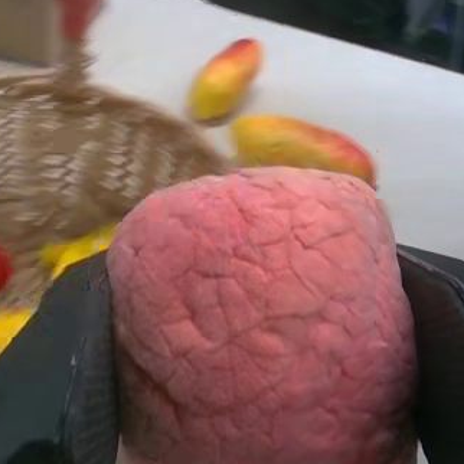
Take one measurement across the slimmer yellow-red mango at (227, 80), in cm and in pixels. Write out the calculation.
Actual size ≈ 4.6 cm
Endpoints: (205, 68), (246, 92)
Size in pixels = √((246 − 205)² + (92 − 68)²) = 48 px
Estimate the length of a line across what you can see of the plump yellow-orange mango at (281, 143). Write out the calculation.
Actual size ≈ 11.2 cm
Endpoints: (232, 136), (370, 158)
Size in pixels = √((370 − 232)² + (158 − 136)²) = 140 px
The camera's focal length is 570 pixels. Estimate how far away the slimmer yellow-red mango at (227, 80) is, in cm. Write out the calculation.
Distance = focal length × actual size / size in pixels = 570 × 4.6 / 48 = 54.6 cm
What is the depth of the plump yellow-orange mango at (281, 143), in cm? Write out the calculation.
Distance = focal length × actual size / size in pixels = 570 × 11.2 / 140 = 45.6 cm
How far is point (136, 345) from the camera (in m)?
0.077
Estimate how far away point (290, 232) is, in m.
0.077
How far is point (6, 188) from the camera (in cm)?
31.7
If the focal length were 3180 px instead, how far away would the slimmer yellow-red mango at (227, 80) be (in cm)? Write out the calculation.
Distance = focal length × actual size / size in pixels = 3180 × 4.6 / 48 = 304.7 cm
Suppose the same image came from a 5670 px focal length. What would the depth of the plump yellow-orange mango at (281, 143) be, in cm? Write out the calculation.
Distance = focal length × actual size / size in pixels = 5670 × 11.2 / 140 = 453.6 cm
